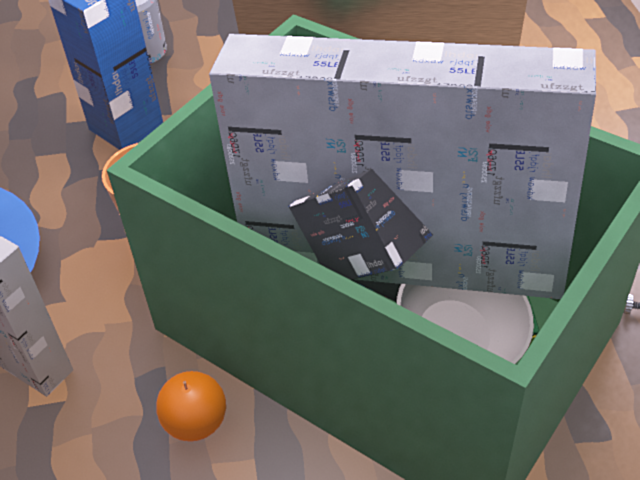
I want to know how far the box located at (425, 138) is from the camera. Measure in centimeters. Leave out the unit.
63.8
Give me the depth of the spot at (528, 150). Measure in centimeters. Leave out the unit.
62.7
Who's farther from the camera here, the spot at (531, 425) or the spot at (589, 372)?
spot at (589, 372)
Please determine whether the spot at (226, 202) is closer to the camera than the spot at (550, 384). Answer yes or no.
no
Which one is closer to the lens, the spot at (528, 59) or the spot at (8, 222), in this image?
spot at (528, 59)
